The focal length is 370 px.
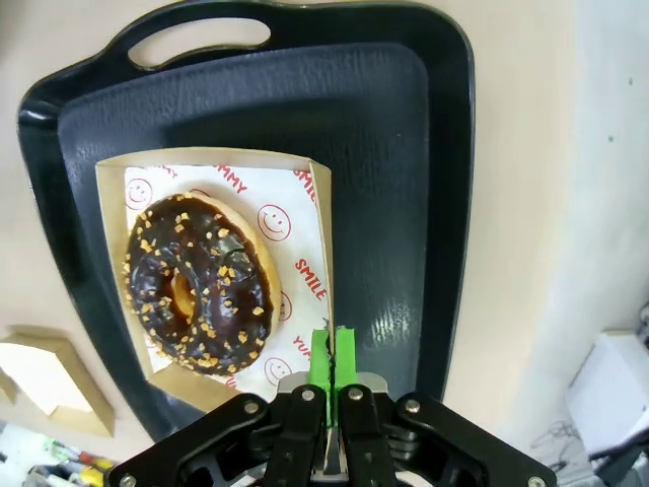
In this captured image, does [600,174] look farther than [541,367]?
No

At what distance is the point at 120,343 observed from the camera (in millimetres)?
282

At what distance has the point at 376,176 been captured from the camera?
20.9 cm

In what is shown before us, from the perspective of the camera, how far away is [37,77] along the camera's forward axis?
0.603ft

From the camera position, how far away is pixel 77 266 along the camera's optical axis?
0.780ft

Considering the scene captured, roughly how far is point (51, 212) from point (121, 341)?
0.426ft

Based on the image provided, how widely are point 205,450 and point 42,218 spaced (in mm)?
227

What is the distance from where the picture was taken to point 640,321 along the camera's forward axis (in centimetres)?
129.8

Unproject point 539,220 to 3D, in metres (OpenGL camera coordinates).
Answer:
(0.141, 0.021, -0.218)

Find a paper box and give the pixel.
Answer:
(304, 233)

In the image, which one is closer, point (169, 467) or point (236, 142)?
point (169, 467)

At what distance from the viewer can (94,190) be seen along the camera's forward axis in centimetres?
22.2

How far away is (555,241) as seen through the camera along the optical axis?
8.84 inches

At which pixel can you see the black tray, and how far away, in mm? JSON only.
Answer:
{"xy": [406, 152], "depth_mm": 201}

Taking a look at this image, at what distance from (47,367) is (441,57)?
1.590ft

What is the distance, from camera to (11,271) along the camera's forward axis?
0.872 ft

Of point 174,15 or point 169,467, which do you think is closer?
point 169,467

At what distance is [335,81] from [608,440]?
1746 mm

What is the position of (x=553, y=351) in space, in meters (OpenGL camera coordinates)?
(0.999, -0.445, -1.394)

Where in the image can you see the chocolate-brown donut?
(198, 284)
